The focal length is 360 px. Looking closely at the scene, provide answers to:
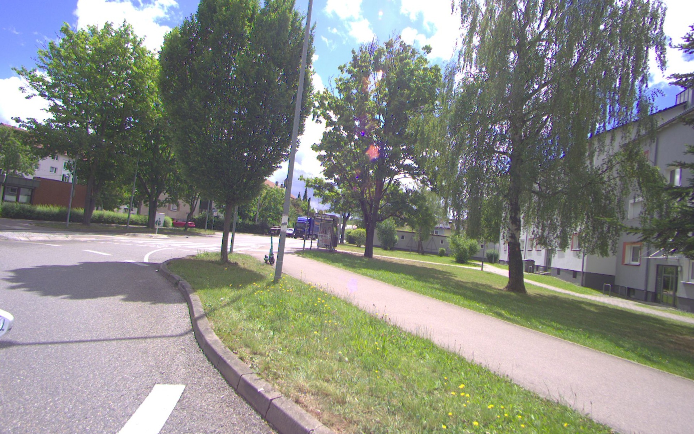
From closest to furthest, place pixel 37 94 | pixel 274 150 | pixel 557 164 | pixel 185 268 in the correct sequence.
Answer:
1. pixel 185 268
2. pixel 274 150
3. pixel 557 164
4. pixel 37 94

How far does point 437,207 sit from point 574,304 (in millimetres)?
35739

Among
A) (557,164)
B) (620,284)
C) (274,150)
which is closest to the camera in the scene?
(274,150)

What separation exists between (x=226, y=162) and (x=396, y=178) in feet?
61.1

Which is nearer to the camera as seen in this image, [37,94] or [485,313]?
[485,313]

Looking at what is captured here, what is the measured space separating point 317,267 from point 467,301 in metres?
6.57

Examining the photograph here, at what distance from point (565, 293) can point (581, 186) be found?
30.3ft

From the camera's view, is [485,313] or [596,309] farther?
[596,309]

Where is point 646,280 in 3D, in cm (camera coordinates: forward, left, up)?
(2061, -1719, -300)

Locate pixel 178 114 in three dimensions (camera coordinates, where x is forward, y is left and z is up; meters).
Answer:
(10.89, 5.21, 3.31)

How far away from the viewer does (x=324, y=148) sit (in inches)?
992

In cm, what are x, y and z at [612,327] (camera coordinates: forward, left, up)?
(945, -700, -256)

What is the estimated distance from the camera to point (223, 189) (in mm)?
10969

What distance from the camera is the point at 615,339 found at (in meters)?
6.98

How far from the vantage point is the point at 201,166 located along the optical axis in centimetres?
1068

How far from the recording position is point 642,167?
13191mm

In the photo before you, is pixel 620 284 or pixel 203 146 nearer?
pixel 203 146

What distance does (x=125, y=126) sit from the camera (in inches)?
1151

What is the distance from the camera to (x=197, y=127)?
1024 cm

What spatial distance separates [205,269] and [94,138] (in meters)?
23.1

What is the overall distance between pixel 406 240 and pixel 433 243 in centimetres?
434

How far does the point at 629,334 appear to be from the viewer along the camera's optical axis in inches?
332

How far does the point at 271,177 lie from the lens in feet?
38.8
